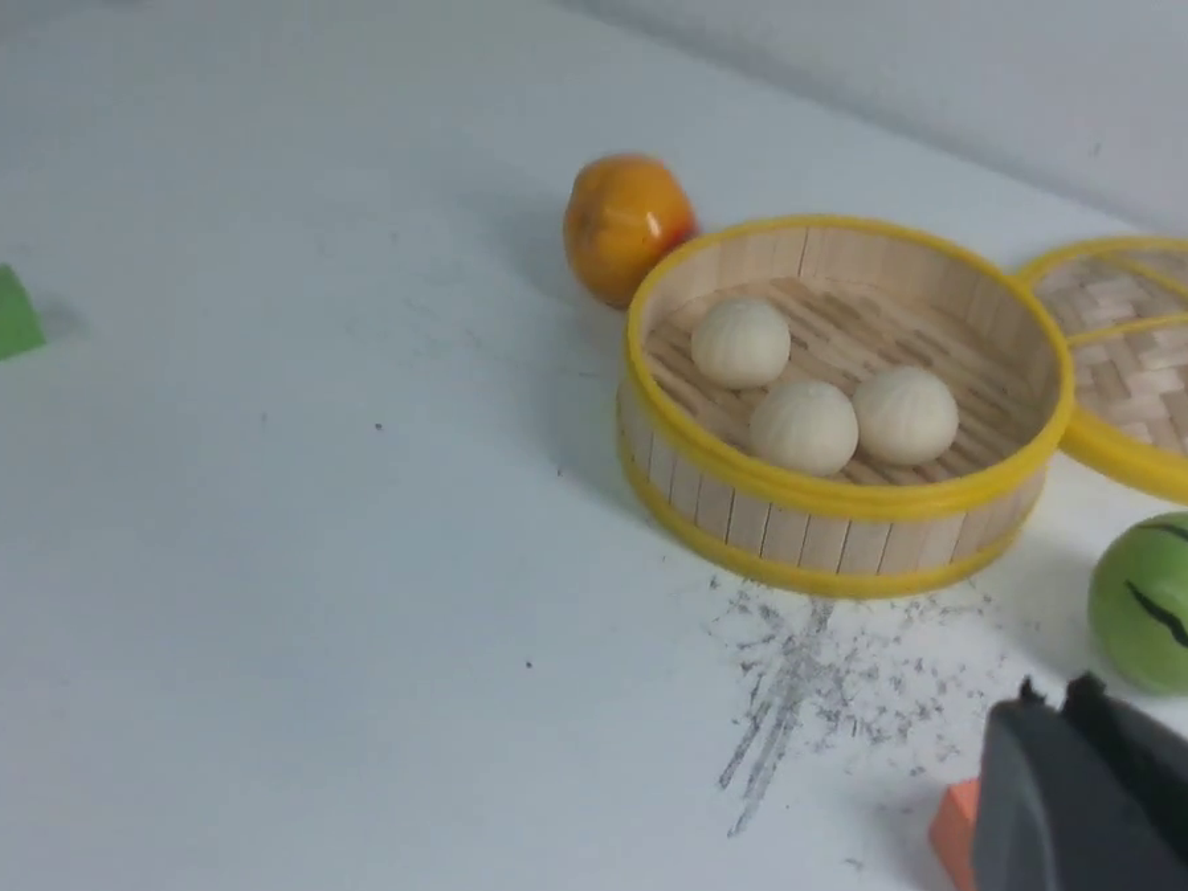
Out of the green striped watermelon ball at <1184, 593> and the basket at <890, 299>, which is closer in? the green striped watermelon ball
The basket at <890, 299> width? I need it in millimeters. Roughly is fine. 205 mm
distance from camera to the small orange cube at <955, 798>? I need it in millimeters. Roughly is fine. 451 mm
